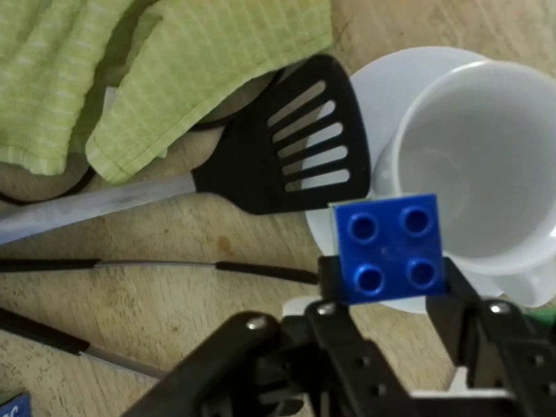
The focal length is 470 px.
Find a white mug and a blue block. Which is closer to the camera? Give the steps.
White mug: pixel (502, 142), depth ~ 26.0 cm
Blue block: pixel (389, 249), depth ~ 14.9 cm
Comparison: 14.9 < 26.0
Closer: blue block
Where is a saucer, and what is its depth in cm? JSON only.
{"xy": [385, 87], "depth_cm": 30.7}
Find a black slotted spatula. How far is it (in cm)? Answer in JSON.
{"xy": [251, 161], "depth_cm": 30.5}
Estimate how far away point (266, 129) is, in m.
0.303
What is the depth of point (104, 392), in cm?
31.6
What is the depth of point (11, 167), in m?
0.316
